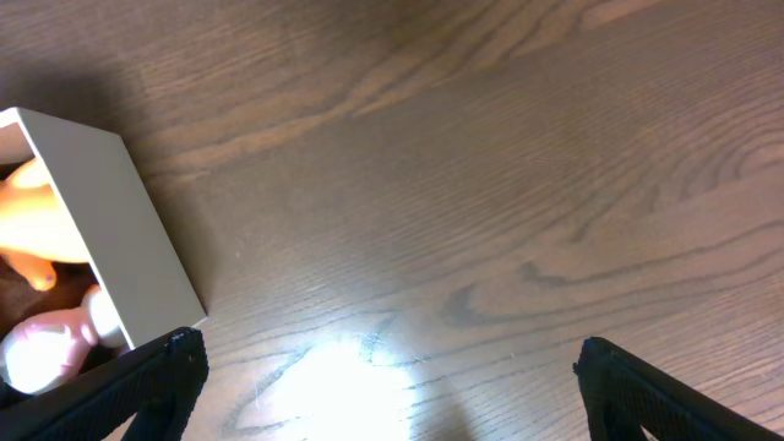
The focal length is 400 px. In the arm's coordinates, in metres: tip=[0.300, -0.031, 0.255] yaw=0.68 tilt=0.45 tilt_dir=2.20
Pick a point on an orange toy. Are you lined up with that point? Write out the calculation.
Orange toy: at (39, 233)
Where the gripper would land: (383, 262)
Gap right in the image ≈ -0.257 m
Gap up in the image ≈ 0.027 m
Image right, in the arm's axes = (cos(yaw), sin(yaw)) = (cos(0.68), sin(0.68)) = (0.778, 0.629)
Image up, in the arm's axes = (-sin(yaw), cos(yaw)) = (-0.629, 0.778)
Move = gap right × image right + gap up × image up = -0.257 × (0.778, 0.629) + 0.027 × (-0.629, 0.778) = (-0.217, -0.141) m
Target = tip + move = (0.300, -0.031) + (-0.217, -0.141) = (0.083, -0.172) m
Distance to move = √((-0.217)² + (-0.141)²) = 0.259 m
Lined up (within 0.02 m)? 0.259 ≥ 0.02, so no
